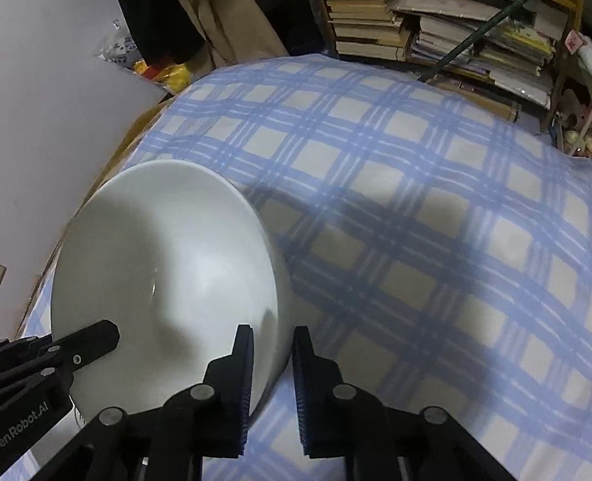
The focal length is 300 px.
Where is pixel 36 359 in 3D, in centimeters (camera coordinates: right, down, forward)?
(-11.4, 5.1, 8.6)

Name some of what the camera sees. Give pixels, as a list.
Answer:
- bookshelf [466,9]

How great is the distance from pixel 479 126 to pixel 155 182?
23.5 cm

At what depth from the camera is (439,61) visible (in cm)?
62.5

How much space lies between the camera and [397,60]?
2.279 ft

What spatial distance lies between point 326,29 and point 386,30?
178mm

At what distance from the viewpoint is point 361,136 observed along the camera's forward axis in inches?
8.41

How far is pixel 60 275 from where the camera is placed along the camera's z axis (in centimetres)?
12.8

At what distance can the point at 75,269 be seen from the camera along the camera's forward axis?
135mm

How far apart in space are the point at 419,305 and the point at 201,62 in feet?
3.010

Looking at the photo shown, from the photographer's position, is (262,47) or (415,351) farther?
(262,47)

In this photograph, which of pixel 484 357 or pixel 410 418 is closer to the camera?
pixel 410 418

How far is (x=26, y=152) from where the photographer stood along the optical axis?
637 mm

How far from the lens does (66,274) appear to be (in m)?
0.131

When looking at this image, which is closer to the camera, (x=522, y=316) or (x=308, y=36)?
(x=522, y=316)

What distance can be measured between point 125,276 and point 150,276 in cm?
1.5

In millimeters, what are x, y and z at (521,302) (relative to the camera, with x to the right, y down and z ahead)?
(134, 33, 136)

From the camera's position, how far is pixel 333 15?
2.113 feet
